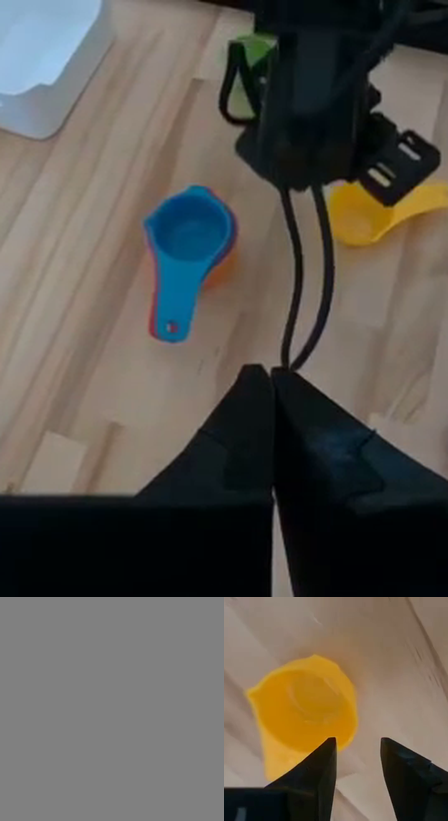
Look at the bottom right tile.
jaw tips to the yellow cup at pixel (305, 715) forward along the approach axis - 1.9 inches
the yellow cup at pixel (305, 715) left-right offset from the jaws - 1.5 inches to the left
